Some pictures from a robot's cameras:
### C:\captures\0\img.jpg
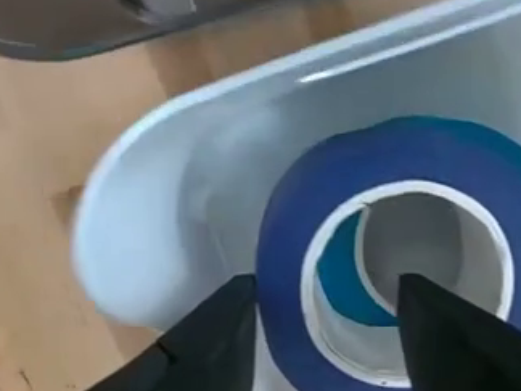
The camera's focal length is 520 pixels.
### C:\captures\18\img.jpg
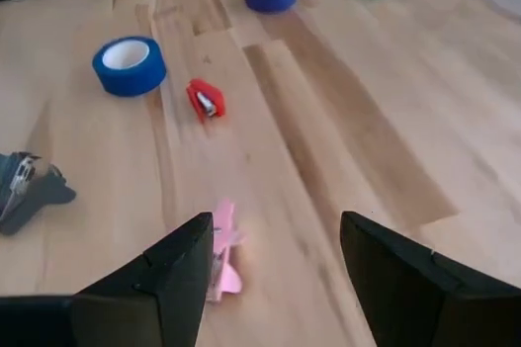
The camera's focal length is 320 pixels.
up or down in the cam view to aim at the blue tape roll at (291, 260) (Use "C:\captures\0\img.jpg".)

Up.

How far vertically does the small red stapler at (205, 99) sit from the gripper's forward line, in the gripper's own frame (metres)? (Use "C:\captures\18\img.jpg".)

Up 0.017 m.

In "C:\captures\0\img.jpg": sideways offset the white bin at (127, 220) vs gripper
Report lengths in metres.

Left 0.035 m.

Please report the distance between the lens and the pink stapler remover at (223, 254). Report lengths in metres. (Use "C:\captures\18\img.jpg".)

0.194 m.

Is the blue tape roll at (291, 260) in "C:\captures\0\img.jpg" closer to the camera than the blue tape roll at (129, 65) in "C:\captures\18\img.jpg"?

Yes.

